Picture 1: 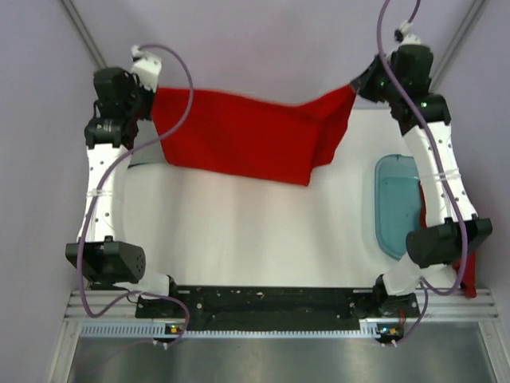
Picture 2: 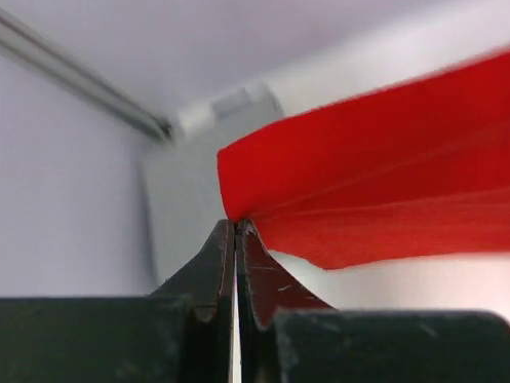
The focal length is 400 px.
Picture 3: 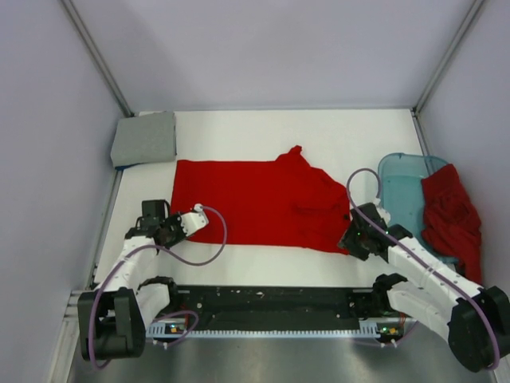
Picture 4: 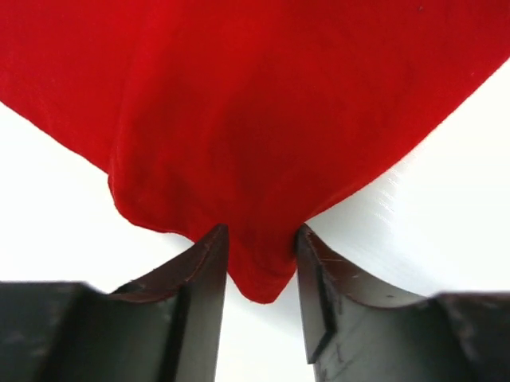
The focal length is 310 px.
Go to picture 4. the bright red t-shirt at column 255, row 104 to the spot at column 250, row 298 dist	4in.
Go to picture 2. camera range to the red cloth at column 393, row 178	6in.
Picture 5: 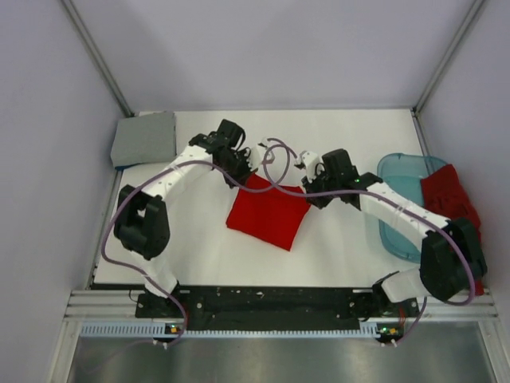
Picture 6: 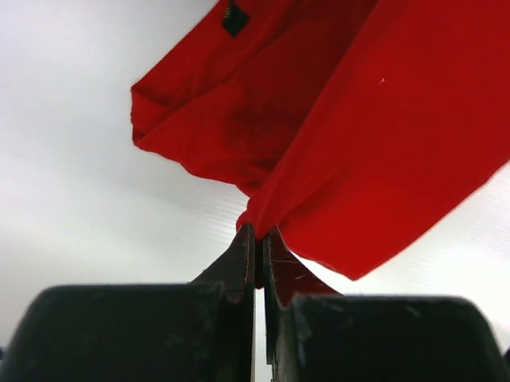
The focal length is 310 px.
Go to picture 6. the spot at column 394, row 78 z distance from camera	8in.
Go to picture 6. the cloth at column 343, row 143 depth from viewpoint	8in.
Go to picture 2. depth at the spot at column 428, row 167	6in.
